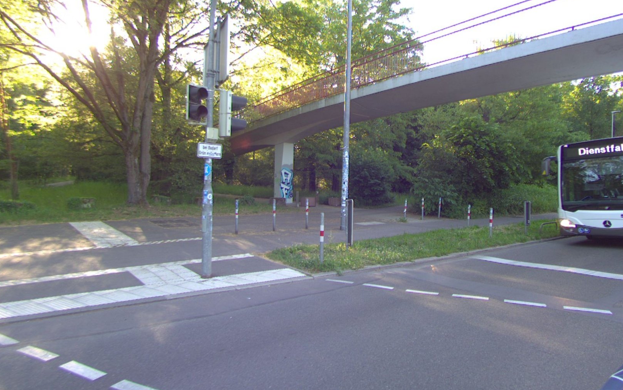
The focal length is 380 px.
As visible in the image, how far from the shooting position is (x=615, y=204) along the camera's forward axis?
10.2 meters

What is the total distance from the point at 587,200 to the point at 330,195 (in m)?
15.3

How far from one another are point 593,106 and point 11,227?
168 ft

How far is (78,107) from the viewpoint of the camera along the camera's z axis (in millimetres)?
16962

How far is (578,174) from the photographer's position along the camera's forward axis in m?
12.4

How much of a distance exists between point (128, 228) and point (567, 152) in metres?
13.0

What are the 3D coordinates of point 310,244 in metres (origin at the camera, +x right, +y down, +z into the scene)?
(-0.01, 1.16, 9.54)

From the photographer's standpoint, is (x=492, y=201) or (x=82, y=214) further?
(x=492, y=201)

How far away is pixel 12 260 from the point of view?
22.8 ft

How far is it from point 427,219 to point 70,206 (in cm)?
1451

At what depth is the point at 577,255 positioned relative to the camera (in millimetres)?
9010

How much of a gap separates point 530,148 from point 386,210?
827 centimetres

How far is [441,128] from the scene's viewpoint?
75.2 feet

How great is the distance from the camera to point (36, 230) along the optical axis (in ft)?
34.0

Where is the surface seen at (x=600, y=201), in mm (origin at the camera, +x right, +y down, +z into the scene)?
(7962, 179, 10481)

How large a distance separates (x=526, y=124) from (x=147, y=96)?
19184 millimetres

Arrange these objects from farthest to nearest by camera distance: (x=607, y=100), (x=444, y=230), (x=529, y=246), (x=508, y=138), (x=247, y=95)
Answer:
(x=607, y=100)
(x=508, y=138)
(x=444, y=230)
(x=529, y=246)
(x=247, y=95)

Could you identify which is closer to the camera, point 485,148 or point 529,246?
point 529,246

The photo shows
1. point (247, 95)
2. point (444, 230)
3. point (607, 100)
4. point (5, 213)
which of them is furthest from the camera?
point (607, 100)

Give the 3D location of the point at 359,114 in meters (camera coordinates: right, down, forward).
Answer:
(2.52, -4.01, 19.83)

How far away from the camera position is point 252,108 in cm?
2279

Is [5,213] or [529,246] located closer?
[529,246]

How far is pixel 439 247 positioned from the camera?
9403 mm
